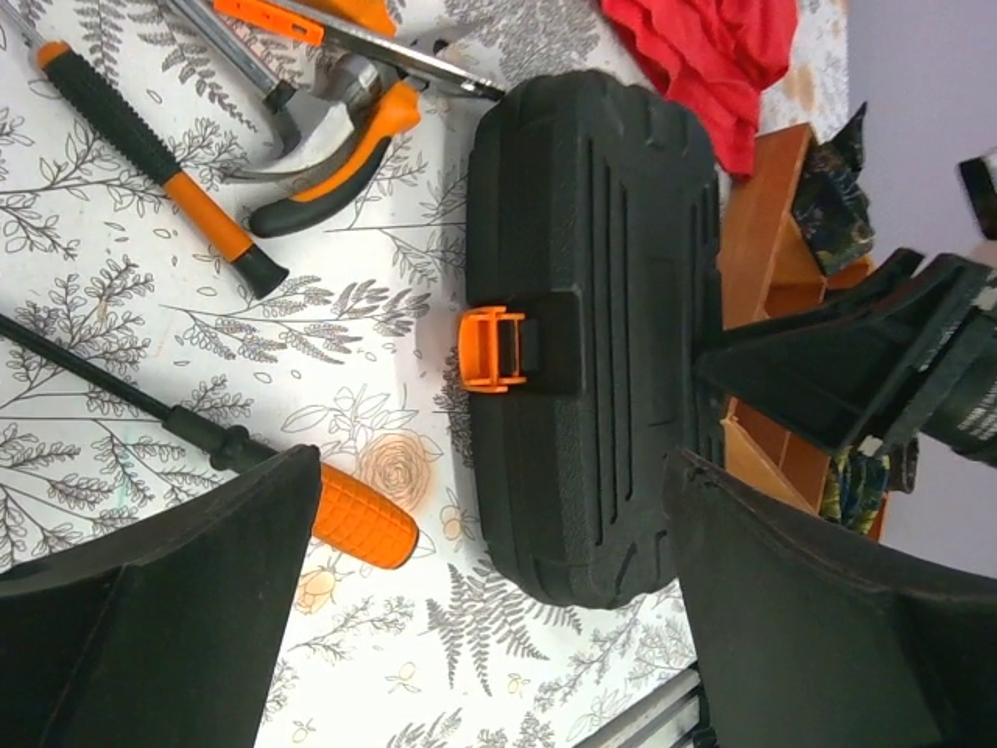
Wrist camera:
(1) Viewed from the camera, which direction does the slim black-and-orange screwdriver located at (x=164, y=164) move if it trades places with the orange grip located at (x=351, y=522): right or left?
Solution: Right.
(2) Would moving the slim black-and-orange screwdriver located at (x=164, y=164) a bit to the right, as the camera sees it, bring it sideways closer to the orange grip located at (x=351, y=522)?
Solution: Yes.
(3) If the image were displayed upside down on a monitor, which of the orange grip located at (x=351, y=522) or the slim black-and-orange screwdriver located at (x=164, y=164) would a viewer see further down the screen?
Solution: The slim black-and-orange screwdriver.
